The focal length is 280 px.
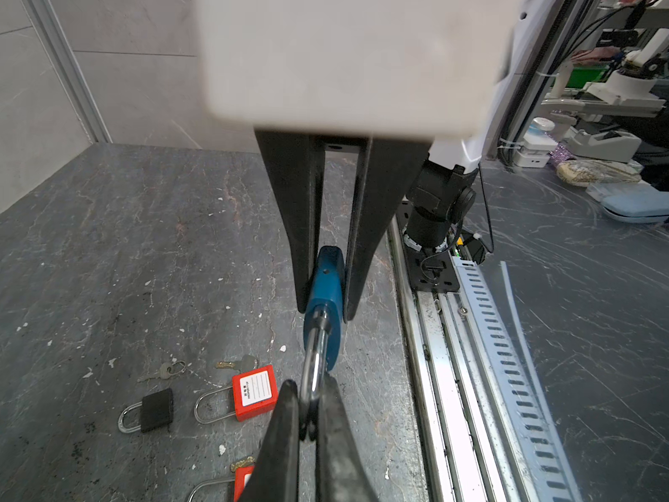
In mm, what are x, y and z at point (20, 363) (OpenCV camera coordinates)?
(-371, 125, 308)

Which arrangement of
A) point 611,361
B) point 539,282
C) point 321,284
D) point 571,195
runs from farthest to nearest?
point 571,195
point 539,282
point 611,361
point 321,284

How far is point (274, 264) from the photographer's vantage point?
0.45 meters

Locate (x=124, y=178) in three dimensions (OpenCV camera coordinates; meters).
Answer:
(-0.454, -0.146, 0.567)

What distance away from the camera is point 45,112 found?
0.55 metres

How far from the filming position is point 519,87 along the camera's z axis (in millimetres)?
637

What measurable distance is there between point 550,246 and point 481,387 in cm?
30.6

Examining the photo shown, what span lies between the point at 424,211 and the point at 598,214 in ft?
1.32

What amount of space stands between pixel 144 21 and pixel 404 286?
718 millimetres

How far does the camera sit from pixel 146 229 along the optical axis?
47.1 centimetres

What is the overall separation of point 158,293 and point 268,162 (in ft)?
1.25

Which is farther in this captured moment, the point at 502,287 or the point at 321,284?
the point at 502,287

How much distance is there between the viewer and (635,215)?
57.2cm

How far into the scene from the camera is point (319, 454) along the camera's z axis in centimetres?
7.1

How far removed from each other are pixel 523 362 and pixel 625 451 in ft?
0.33

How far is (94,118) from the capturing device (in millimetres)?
656

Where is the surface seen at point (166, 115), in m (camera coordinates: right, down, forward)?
(-0.429, -0.322, 0.675)

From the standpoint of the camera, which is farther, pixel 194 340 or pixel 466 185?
pixel 466 185

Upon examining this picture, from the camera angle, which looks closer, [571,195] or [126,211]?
[126,211]

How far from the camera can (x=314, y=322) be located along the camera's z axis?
0.339 feet

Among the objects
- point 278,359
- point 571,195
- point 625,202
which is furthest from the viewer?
point 571,195

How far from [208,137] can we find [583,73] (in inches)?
51.73

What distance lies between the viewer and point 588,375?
1.221 feet
